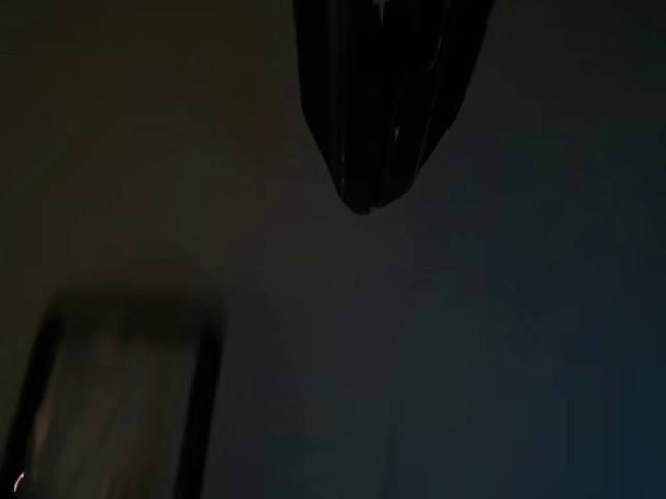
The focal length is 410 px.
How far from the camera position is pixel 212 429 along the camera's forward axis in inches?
4.92

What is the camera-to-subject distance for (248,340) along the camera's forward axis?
5.28 inches

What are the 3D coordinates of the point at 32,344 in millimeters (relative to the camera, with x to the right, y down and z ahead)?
(-95, 28, 129)

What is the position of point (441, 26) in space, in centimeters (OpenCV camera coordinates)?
(1.7, -3.5, 6.2)

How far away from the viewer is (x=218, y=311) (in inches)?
5.34

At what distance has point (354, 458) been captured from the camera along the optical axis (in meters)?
0.127

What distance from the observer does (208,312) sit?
0.444ft

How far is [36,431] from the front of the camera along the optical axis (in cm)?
12.4

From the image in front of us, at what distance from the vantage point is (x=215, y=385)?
12.9 centimetres

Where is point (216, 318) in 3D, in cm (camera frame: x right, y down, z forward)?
(-3.8, 2.0, 13.5)

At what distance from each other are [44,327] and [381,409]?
11.1 cm

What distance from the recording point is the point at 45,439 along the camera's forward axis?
12.4 cm

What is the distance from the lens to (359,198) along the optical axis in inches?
3.60
